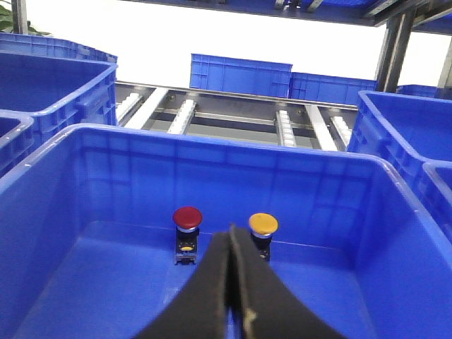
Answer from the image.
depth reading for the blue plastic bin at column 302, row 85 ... 1.47 m
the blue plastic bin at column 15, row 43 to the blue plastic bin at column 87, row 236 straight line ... 0.94 m
